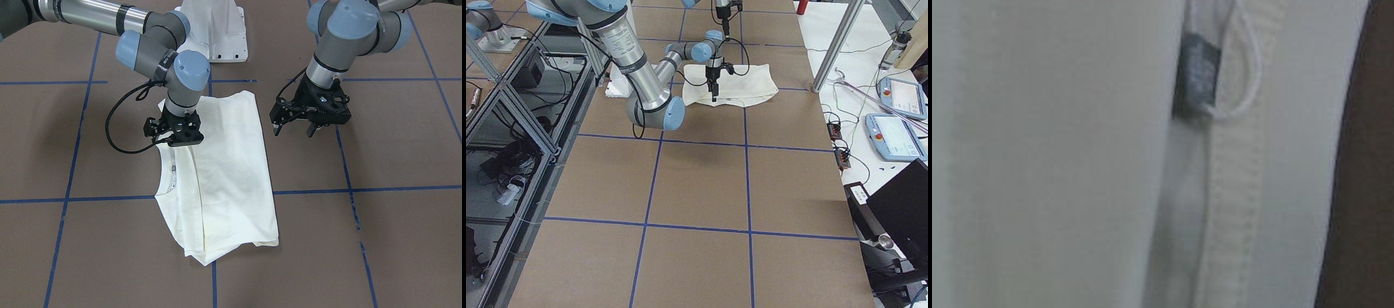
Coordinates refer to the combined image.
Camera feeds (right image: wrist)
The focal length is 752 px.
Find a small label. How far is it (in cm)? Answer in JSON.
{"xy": [1196, 78], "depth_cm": 15.3}
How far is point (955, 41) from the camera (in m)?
0.136
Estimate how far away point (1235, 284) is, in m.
0.157
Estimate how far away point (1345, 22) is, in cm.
16.4
